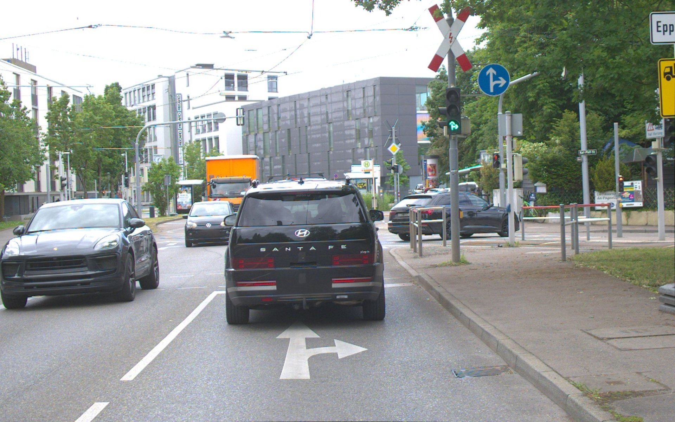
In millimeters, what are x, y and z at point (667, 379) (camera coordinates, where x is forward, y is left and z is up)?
(8944, -2470, -1272)

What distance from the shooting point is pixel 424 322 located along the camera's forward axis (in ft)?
46.8

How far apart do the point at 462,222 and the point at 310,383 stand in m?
26.2

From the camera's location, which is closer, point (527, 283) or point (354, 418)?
point (354, 418)

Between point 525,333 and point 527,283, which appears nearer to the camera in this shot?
point 525,333

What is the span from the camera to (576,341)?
11.0 metres

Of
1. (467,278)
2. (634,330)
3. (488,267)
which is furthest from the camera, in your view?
(488,267)

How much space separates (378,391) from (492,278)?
8442mm

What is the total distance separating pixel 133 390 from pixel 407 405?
227 centimetres

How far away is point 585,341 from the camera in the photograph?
10.9 meters

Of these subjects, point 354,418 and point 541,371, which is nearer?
point 354,418

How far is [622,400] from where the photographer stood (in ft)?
26.6

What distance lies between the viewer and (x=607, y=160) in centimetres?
5035

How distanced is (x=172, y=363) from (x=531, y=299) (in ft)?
17.6

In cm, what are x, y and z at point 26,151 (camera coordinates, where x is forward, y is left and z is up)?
(7682, 1967, 351)

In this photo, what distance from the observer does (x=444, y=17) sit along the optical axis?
2222 cm

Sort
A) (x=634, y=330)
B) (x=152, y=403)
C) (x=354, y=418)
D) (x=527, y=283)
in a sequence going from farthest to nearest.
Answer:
1. (x=527, y=283)
2. (x=634, y=330)
3. (x=152, y=403)
4. (x=354, y=418)

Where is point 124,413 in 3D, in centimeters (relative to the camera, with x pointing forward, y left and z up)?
(870, 152, -148)

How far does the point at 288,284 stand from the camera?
43.3 feet

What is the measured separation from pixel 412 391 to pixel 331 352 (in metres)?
2.37

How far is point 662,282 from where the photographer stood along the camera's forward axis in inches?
656

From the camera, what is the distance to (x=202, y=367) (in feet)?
35.9

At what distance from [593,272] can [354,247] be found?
572 centimetres
